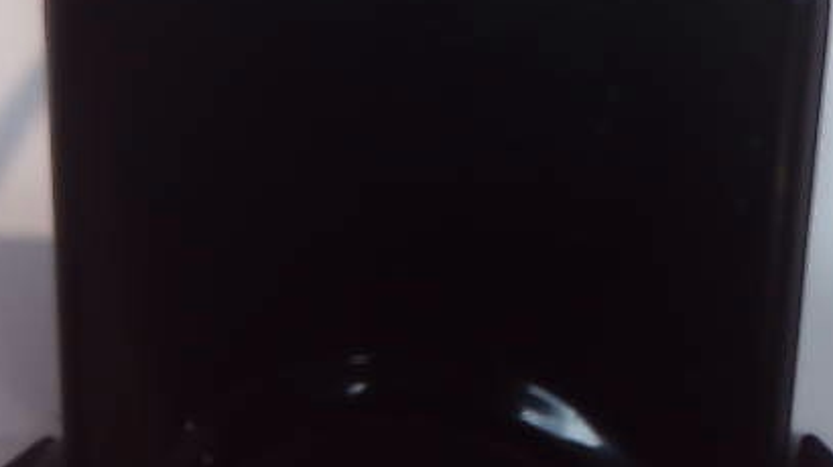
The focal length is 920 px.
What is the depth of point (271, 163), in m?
0.081
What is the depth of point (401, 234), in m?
0.081
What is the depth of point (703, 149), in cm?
7.9
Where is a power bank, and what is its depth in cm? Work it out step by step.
Location: (437, 224)
Edges: (57, 236), (803, 236)
Span in the image = 803 - 57 = 746 px
Real span ≈ 6.7 cm
Depth = focal length · real span / span in the image = 920 · 6.7 / 746 = 8.3 cm
